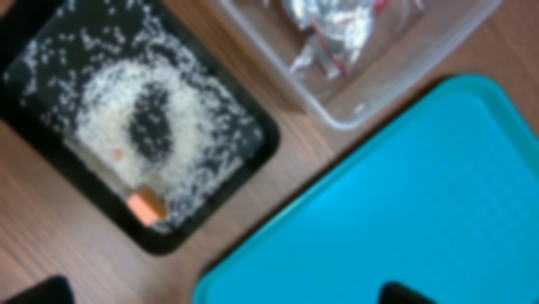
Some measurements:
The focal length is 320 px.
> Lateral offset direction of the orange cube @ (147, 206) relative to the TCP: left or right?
left
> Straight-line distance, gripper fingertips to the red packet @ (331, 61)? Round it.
approximately 11 inches
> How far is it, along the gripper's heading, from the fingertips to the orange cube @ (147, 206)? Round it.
approximately 8 inches
